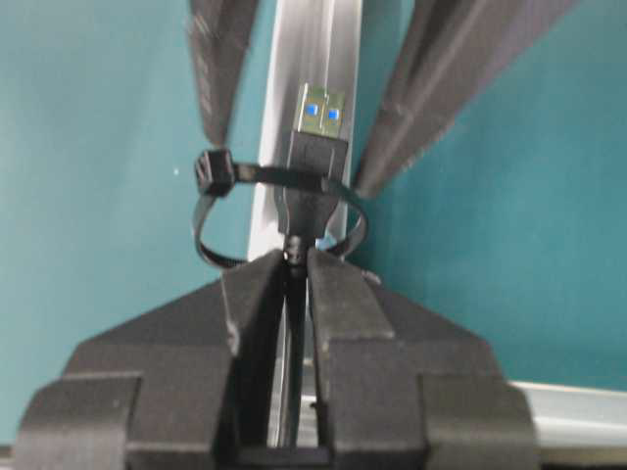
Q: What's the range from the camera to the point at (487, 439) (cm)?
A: The point at (487, 439) sits about 6.5 centimeters away.
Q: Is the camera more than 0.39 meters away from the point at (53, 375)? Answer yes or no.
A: no
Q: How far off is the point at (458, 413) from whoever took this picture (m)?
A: It's 0.068 meters away.
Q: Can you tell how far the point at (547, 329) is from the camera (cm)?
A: The point at (547, 329) sits about 22.4 centimeters away.
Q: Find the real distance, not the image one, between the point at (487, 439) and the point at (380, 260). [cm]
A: Best guess: 16.0 centimeters.
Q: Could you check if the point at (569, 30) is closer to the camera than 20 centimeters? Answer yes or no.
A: no
